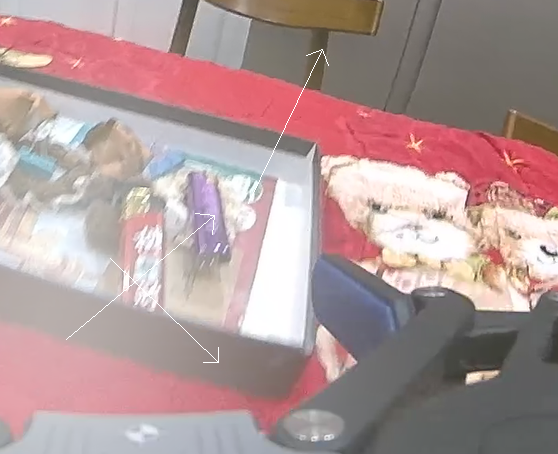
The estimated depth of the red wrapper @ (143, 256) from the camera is 310 mm.
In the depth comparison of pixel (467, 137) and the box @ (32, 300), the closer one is the box @ (32, 300).
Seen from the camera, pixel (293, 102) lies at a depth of 605 mm.
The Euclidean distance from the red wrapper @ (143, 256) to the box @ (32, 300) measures 65 mm.
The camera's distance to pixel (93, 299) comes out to 266 mm.
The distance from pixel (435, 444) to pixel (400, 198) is 444 mm.
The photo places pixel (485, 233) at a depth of 482 mm.
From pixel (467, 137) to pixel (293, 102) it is 202 mm.
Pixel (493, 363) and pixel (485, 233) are 413 mm apart.
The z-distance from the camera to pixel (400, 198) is 494 mm.
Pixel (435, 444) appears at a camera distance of 60 mm.
